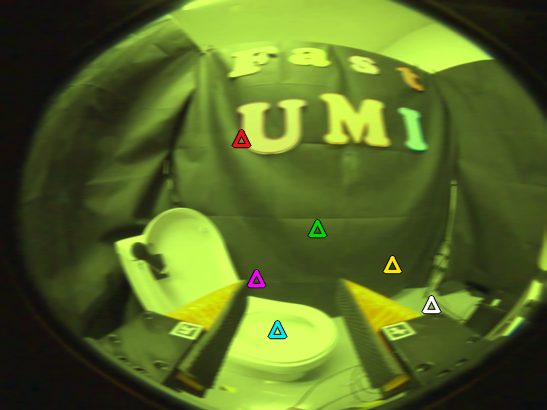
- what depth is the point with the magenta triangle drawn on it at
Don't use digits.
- Eight hundred forty-seven millimetres
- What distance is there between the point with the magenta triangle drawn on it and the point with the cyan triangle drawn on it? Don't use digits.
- Three hundred seventy-nine millimetres
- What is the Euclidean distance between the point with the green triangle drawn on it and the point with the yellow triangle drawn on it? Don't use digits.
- Four hundred eighty-eight millimetres
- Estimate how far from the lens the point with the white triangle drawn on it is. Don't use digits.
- Six hundred eighty-five millimetres
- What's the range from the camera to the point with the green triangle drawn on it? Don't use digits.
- Seven hundred ninety millimetres
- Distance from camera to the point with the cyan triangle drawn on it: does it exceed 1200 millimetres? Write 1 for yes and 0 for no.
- 0
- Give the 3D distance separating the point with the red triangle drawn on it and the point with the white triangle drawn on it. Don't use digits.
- One thousand five hundred sixty-seven millimetres
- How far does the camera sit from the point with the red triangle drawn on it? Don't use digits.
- Seven hundred ninety-seven millimetres
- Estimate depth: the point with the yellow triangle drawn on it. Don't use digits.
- Seven hundred eighty-three millimetres
